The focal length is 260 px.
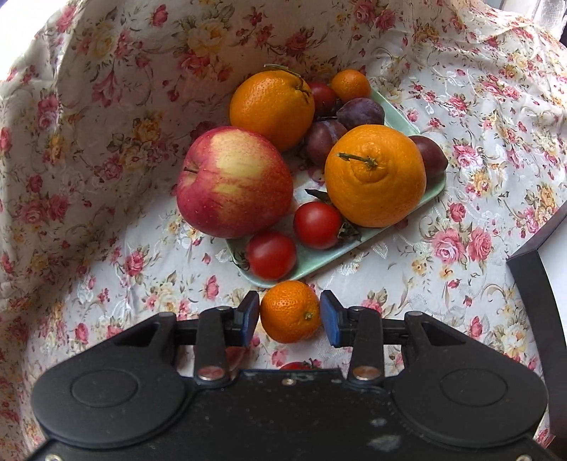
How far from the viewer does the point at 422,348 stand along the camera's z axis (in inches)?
2.47

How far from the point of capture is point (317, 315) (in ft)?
0.428

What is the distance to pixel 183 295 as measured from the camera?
0.195 m

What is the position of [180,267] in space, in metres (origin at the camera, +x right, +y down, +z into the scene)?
(-0.090, 0.029, 0.202)

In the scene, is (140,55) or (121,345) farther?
(140,55)

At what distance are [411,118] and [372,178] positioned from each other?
138 millimetres

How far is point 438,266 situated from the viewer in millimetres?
174

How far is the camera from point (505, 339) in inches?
5.73

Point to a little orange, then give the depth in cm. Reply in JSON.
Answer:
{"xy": [290, 311], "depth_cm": 12.3}

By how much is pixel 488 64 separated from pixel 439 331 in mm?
367

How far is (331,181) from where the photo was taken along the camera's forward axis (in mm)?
160

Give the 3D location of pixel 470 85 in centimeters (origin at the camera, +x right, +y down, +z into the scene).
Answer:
(21.6, -17.7, 22.6)

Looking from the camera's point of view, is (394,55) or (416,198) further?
(394,55)

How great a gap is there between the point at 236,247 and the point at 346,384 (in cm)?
14.5

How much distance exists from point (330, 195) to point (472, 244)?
0.404 ft

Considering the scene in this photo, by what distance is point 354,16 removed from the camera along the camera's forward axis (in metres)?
0.182

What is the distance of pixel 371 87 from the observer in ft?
0.733

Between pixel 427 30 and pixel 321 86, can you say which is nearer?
pixel 321 86
